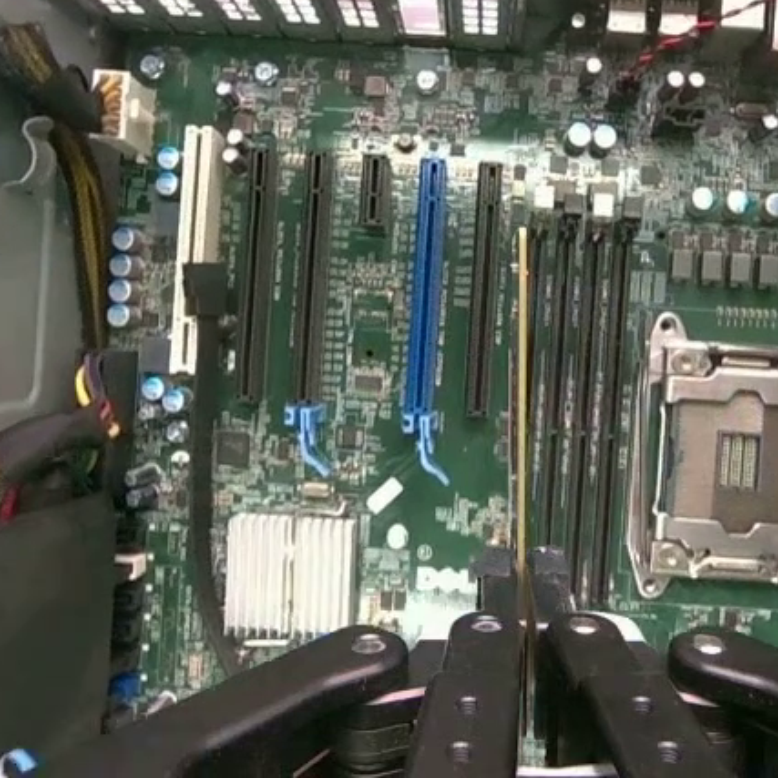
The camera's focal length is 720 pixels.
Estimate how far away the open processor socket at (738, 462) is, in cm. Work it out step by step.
Actual span ≈ 8.3 cm
Edges: (731, 578), (745, 347)
Span in the image = √((745 - 731)² + (578 - 347)²) = 231 px
Depth = focal length · actual span / span in the image = 720 · 8.3 / 231 = 25.9 cm
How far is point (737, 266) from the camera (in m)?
0.253
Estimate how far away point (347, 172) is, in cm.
25.9
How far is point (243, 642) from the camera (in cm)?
25.5
